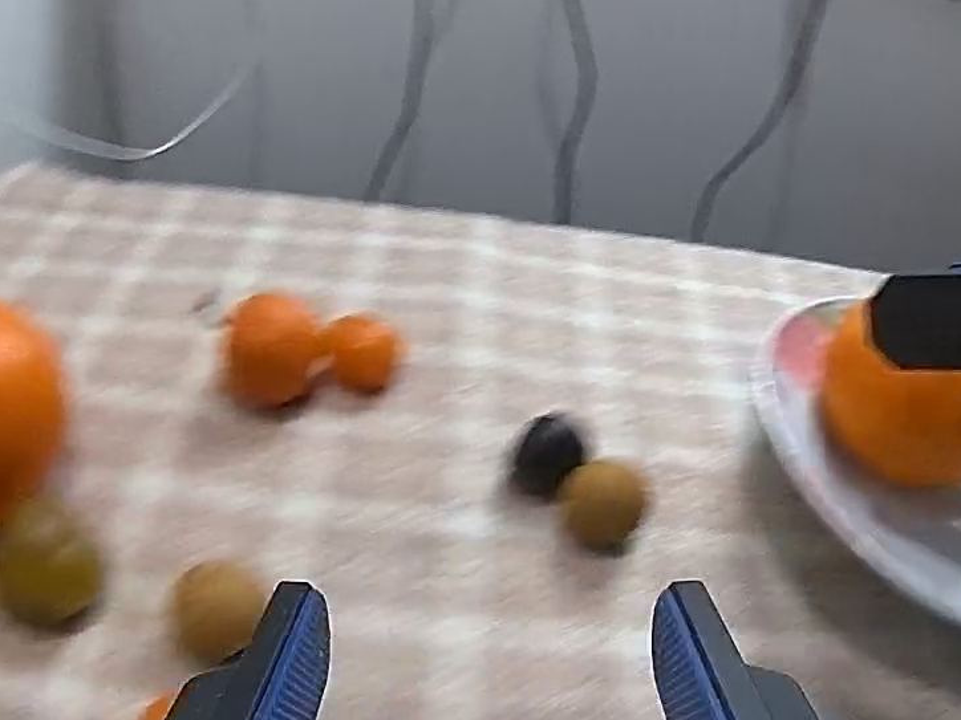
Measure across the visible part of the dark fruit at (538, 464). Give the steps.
Physical size ≈ 2.6 cm
Opposite edges: (518, 489), (574, 424)
Size in pixels = √((574 - 518)² + (489 - 424)²) = 86 px
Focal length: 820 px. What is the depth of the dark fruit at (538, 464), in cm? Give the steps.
Distance = focal length · physical size / size in pixels = 820 · 2.6 / 86 = 24.8 cm
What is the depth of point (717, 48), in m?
0.50
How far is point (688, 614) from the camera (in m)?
0.10
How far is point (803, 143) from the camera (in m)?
0.54
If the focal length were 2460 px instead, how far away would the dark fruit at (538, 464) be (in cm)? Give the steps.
Distance = focal length · physical size / size in pixels = 2460 · 2.6 / 86 = 74.4 cm
